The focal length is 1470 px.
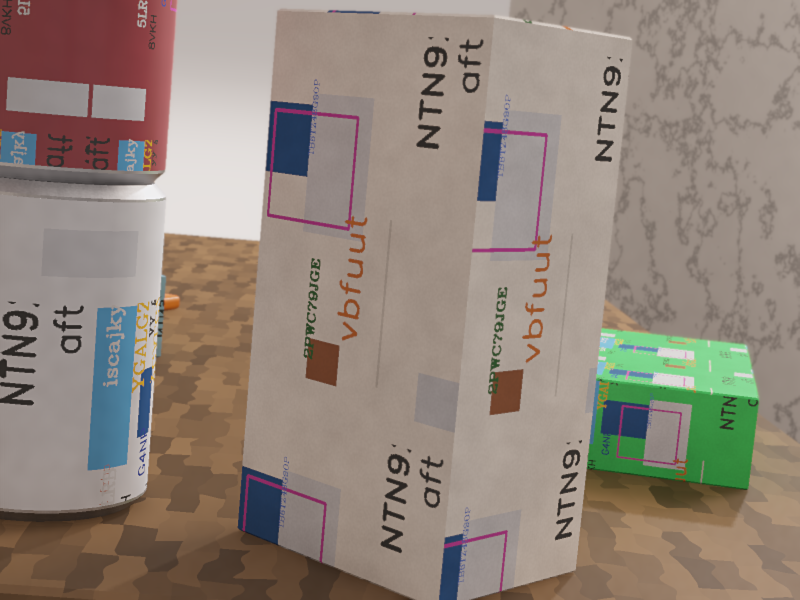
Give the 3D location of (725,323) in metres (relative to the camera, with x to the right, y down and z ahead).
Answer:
(1.029, 0.074, 4.645)

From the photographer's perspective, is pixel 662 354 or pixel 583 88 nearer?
pixel 583 88

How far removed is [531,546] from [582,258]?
0.090 metres

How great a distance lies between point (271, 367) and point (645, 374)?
0.713ft

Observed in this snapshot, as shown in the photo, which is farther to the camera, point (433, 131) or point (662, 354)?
point (662, 354)

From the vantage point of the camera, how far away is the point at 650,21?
5046 mm

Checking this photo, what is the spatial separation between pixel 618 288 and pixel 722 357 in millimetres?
4527

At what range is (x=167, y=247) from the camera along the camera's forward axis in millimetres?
1316

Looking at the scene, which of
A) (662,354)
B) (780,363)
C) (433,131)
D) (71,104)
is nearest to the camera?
(433,131)

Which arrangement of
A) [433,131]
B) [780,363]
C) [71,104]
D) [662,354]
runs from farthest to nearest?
[780,363] > [662,354] > [71,104] > [433,131]

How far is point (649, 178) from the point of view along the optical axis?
198.06 inches

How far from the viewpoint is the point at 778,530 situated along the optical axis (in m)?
0.546

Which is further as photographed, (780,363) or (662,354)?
(780,363)

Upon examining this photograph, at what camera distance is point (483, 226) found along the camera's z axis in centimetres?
41.3

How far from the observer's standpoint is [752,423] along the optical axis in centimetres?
59.9

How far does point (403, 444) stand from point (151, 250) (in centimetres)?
11.5

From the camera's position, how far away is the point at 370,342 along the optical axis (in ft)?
1.443

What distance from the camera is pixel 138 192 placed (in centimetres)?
47.7

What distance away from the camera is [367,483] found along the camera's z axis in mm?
443

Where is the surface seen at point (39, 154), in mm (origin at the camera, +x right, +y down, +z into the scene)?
(-112, -45, 456)

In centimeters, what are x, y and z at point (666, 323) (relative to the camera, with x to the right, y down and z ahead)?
(89.3, 7.9, 492.4)

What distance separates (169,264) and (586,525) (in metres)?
0.718

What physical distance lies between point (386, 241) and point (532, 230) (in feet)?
0.141
